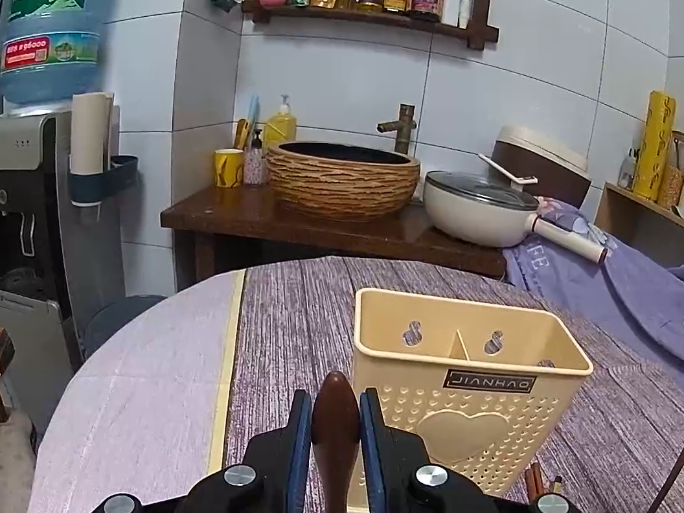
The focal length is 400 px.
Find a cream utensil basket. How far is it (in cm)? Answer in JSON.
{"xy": [484, 381], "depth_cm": 19.8}
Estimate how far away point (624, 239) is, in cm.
114.8
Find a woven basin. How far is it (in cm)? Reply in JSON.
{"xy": [322, 179], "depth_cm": 82.0}
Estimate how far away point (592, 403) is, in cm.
39.6
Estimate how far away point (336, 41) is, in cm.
103.8
